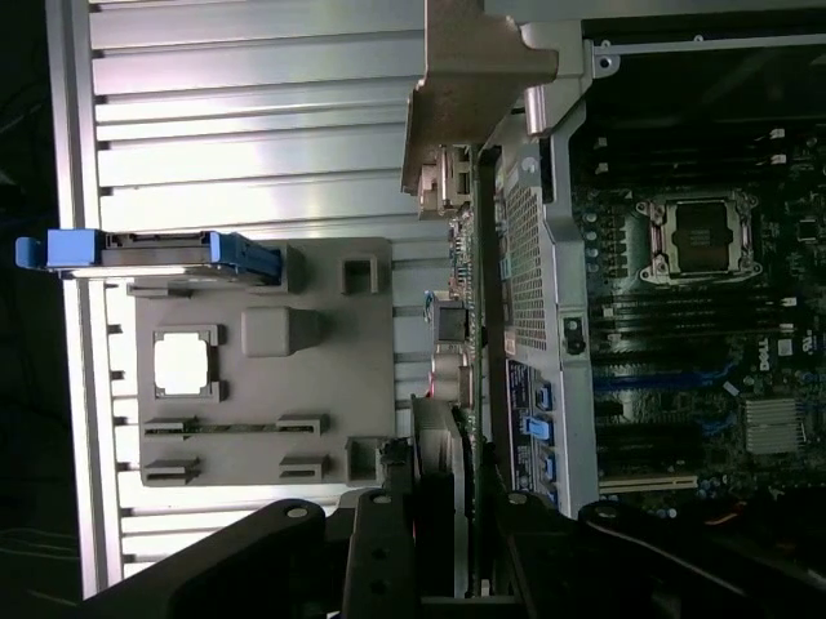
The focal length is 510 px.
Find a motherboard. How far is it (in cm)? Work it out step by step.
Location: (701, 219)
Opposite edges: (698, 126), (707, 499)
Size in pixels = √((707 − 698)² + (499 − 126)²) = 373 px
Physical size ≈ 30.6 cm
Distance = focal length × physical size / size in pixels = 510 × 30.6 / 373 = 41.8 cm
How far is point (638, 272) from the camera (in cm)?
41.5
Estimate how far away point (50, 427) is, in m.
1.284
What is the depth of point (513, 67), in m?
0.102
